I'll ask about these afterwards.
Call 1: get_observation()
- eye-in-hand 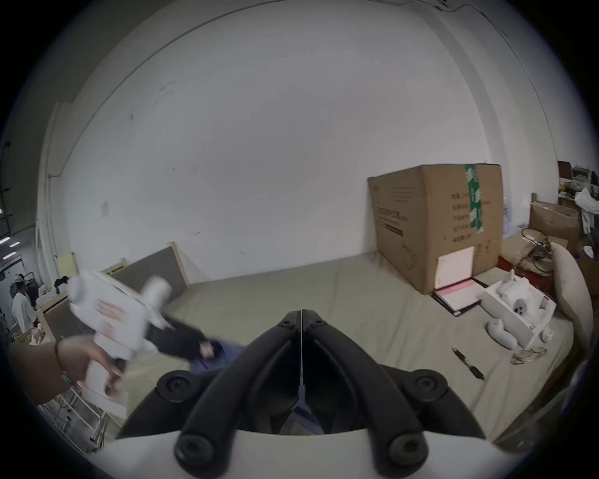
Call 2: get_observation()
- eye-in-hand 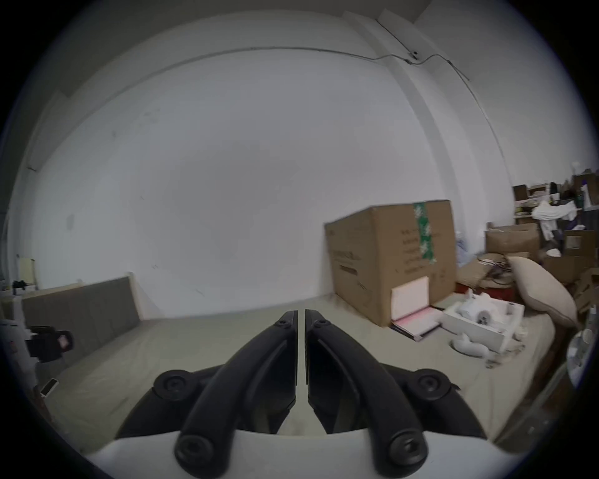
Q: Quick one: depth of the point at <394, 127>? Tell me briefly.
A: It's roughly 139.0 centimeters from the lens.
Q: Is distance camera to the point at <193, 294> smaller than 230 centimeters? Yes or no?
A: yes
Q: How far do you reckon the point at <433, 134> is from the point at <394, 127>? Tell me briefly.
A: Close to 68.6 centimeters.
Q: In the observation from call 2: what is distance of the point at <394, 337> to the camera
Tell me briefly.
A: Somewhere near 52.3 centimeters.
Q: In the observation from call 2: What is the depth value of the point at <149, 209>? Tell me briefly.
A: 100.8 centimeters or so.
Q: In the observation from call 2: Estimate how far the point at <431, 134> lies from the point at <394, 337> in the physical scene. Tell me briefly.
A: About 227.2 centimeters apart.
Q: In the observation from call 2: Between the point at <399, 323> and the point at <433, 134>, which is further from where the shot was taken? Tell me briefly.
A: The point at <433, 134>, I'd say.
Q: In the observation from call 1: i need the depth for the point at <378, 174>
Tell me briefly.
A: The point at <378, 174> sits about 103.5 centimeters away.
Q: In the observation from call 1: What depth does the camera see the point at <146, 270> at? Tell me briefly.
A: Somewhere near 87.8 centimeters.
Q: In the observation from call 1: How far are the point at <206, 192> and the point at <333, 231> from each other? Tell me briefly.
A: Somewhere around 93.4 centimeters.
